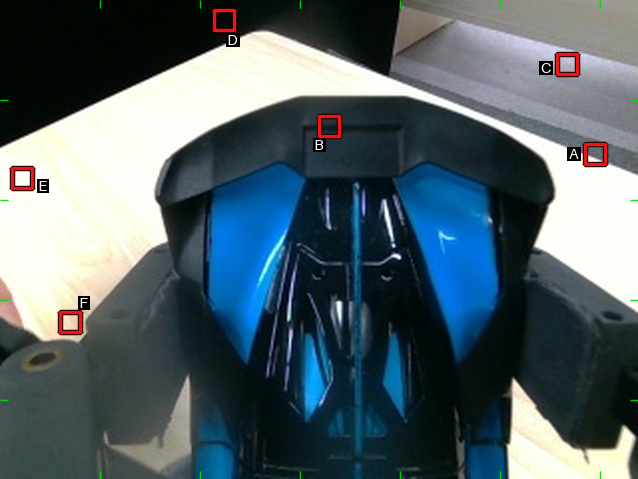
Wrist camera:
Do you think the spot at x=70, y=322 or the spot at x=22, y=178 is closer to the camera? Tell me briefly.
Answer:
Pretty sure it's the spot at x=70, y=322.
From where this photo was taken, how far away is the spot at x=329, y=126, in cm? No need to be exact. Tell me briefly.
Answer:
7 cm from the camera.
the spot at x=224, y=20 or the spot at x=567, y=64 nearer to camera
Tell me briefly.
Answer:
The spot at x=224, y=20, by the look of it.
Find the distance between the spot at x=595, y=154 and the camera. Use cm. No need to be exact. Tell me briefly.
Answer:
Around 143 cm.
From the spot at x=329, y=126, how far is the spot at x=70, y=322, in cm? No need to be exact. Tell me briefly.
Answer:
About 29 cm.
